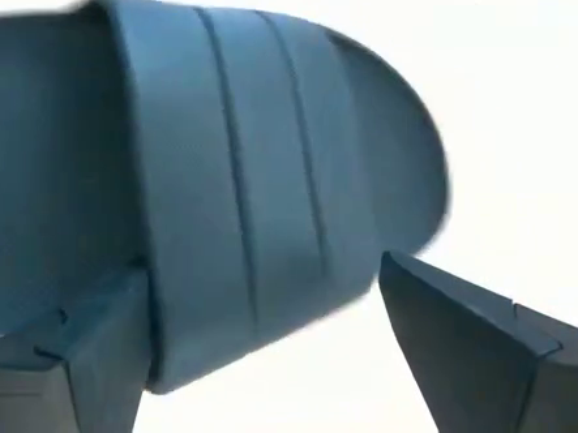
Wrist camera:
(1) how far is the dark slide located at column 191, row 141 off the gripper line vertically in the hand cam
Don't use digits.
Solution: Up thirty-three millimetres
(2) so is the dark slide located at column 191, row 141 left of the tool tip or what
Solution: Yep
